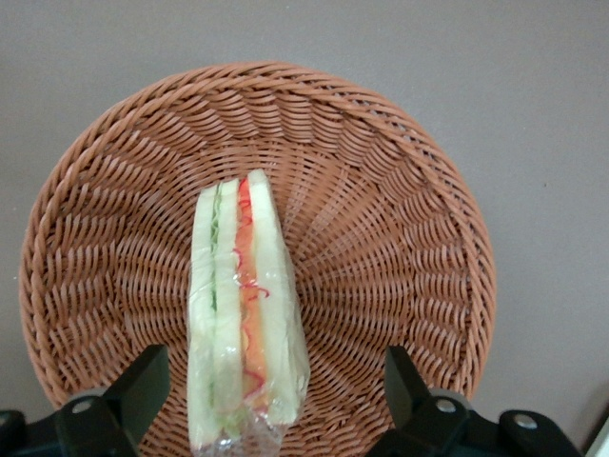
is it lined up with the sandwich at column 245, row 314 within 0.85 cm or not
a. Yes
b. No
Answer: b
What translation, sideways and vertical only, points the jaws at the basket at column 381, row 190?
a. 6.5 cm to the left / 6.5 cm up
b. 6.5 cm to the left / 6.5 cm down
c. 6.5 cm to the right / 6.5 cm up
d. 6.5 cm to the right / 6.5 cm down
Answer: c
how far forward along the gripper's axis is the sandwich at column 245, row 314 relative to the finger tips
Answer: 1.6 cm
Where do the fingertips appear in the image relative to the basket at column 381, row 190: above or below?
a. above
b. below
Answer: b
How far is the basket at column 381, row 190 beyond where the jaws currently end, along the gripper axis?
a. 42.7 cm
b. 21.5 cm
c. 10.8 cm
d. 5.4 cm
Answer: c
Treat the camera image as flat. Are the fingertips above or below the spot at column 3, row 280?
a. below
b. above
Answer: a
